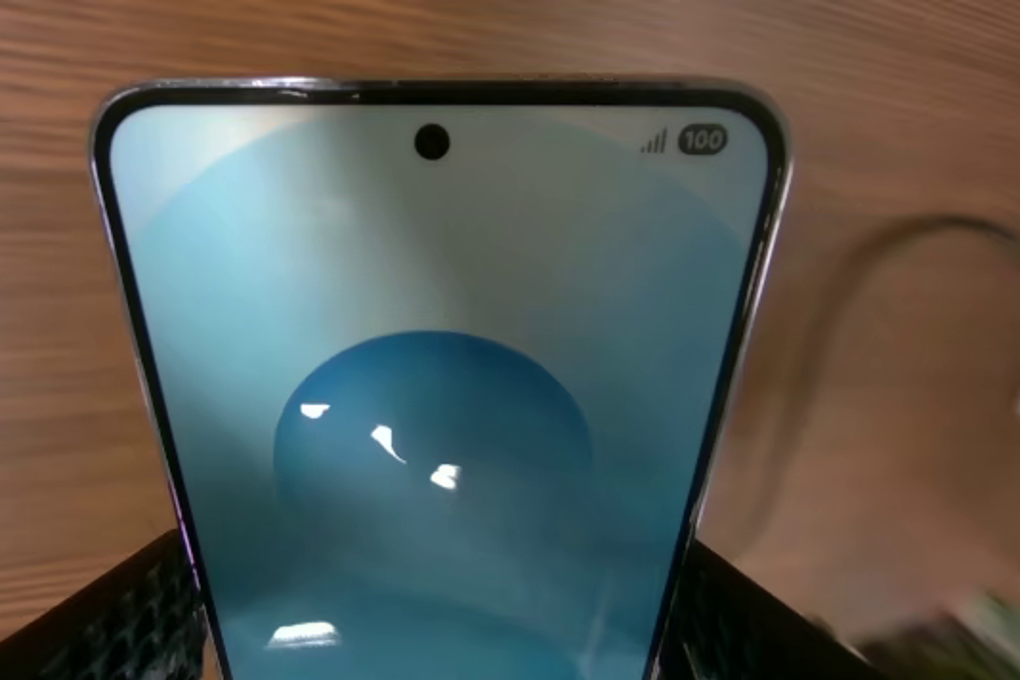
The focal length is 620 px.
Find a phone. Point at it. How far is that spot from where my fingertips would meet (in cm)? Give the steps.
Where the fingertips would meet: pixel (430, 564), depth ≈ 9.5 cm
Phone: pixel (442, 264), depth ≈ 6.8 cm
Ahead = object depth - fingertip depth = 6.8 - 9.5 = -2.7 cm
Right of the fingertips ≈ 0.2 cm
Down from the fingertips ≈ -4.3 cm
Distance = √(ahead² + right² + down²) = √((-2.7)² + 0.2² + (-4.3)²) = 5.1 cm
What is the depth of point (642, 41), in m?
0.161
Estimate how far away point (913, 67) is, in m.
0.201
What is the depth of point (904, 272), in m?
0.265
